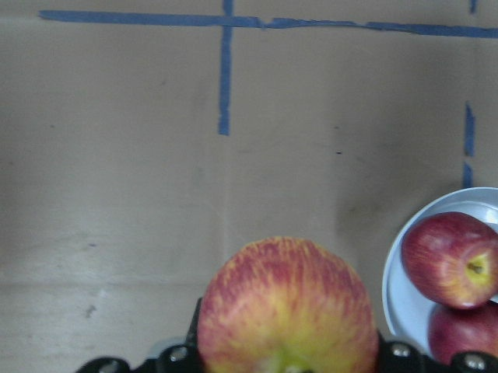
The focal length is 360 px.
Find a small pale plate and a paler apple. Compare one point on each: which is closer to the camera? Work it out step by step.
Small pale plate: pixel (407, 308), depth ~ 34.0 cm
Paler apple: pixel (285, 307), depth ~ 11.4 cm
Depths: 11.4 < 34.0
Closer: paler apple
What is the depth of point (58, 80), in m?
0.318
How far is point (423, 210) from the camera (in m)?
0.323
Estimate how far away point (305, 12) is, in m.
0.330
